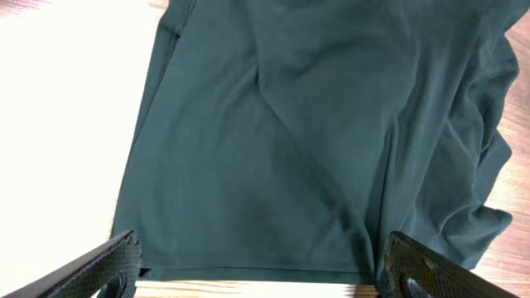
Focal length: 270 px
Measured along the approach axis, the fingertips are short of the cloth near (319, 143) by 0.23 m.
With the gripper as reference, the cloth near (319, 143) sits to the right.
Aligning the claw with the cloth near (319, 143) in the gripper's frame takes 0.07 m right and 0.07 m down.
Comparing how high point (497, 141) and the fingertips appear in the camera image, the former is higher.
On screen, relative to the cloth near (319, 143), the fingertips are lower.
